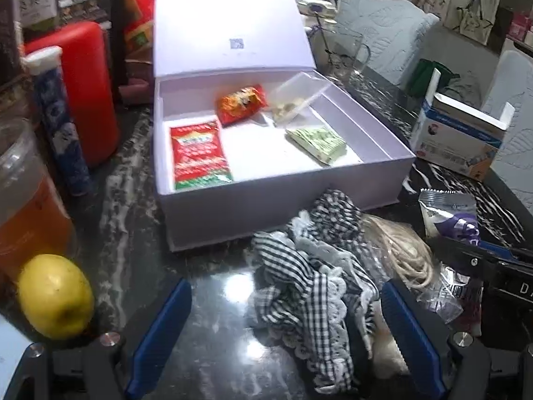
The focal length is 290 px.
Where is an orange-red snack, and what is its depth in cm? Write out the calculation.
Location: (240, 103)
Edges: (217, 114), (264, 95)
Span in the image = √((264 - 217)² + (114 - 95)²) = 51 px
Physical span ≈ 6.4 cm
Depth = focal length × physical span / span in the image = 290 × 6.4 / 51 = 36.4 cm
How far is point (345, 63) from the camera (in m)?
0.44
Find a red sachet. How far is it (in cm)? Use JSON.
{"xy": [199, 155], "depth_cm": 27.9}
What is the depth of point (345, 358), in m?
0.13
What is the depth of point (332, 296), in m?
0.14
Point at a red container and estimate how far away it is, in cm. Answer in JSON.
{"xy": [84, 92], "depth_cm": 21.3}
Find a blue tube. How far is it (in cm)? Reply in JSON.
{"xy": [58, 120], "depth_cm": 18.1}
